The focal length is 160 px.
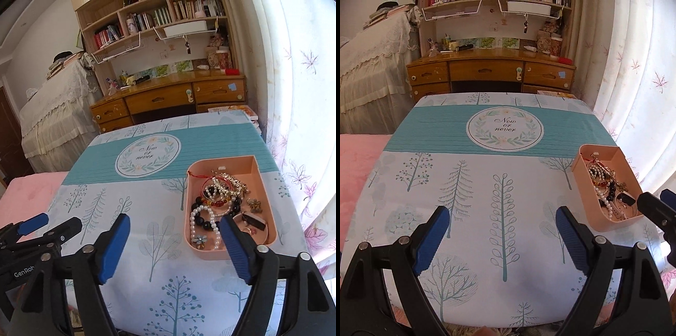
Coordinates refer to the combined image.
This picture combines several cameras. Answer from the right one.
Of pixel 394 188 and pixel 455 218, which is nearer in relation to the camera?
pixel 455 218

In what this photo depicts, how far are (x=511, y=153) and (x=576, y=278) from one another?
0.275 m

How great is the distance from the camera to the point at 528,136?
1.268ft

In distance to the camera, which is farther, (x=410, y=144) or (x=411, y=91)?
(x=411, y=91)

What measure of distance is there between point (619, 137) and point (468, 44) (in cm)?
144.4

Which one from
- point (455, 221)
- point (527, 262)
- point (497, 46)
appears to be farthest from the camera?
point (497, 46)

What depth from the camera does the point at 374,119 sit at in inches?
38.82

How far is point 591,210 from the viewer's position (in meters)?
0.235

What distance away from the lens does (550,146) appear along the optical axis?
0.367m

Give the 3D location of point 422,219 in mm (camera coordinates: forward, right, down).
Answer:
(231, -144, 88)

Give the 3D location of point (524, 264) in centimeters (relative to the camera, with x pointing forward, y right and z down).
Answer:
(19.9, 2.4, 14.1)

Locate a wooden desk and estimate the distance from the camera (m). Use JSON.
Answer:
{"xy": [492, 70], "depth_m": 0.875}

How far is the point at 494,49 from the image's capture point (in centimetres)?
109.1

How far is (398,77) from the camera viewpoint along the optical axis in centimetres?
84.9

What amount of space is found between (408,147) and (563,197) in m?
0.371

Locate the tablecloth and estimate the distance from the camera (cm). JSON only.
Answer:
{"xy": [481, 181], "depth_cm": 29.1}

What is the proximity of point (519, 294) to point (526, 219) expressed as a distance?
123 millimetres

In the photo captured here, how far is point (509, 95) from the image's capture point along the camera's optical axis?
53.8 cm

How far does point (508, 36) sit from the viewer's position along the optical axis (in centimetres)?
107.1
